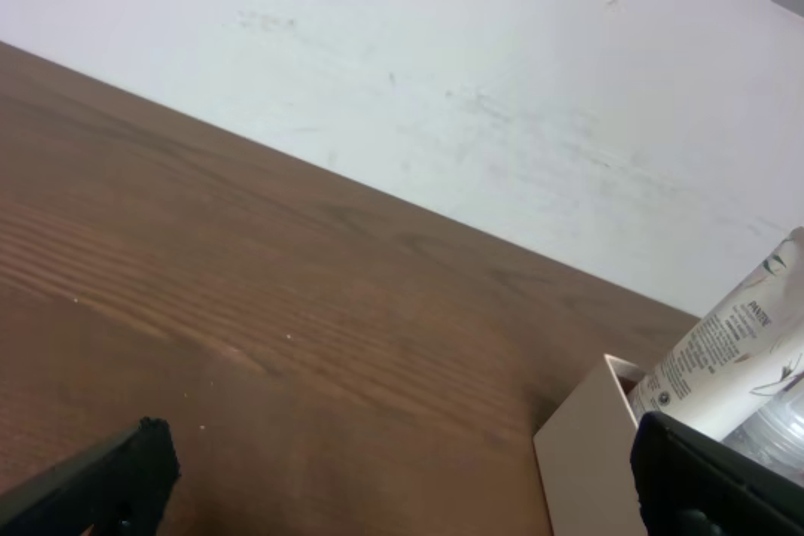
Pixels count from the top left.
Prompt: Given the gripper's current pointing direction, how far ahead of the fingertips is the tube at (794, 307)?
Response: roughly 0.123 meters

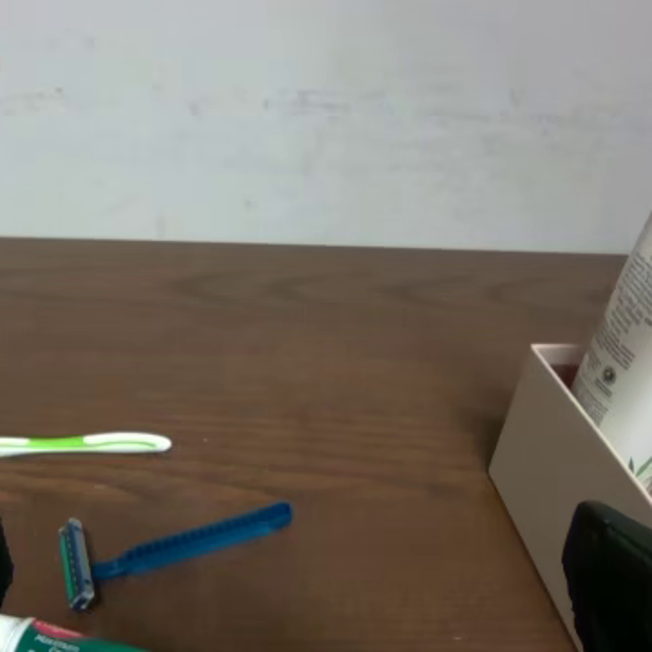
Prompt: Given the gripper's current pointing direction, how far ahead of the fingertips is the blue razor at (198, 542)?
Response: roughly 0.145 meters

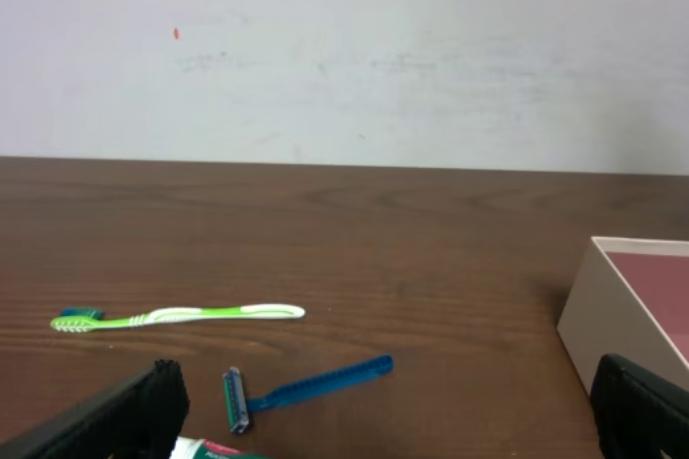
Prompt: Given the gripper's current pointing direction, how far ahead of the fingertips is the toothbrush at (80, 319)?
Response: roughly 0.193 meters

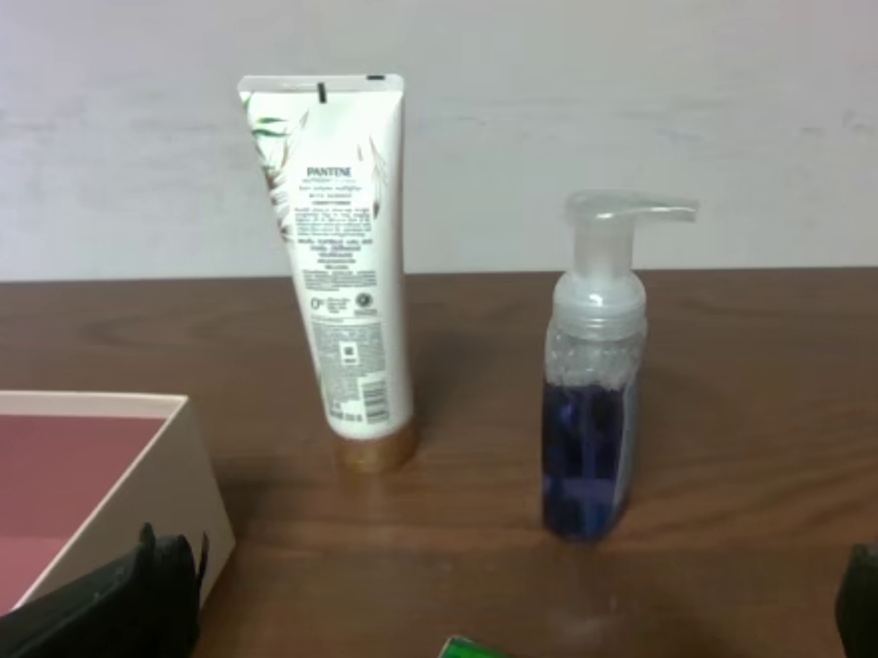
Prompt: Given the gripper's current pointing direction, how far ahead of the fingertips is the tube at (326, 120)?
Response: roughly 0.235 meters

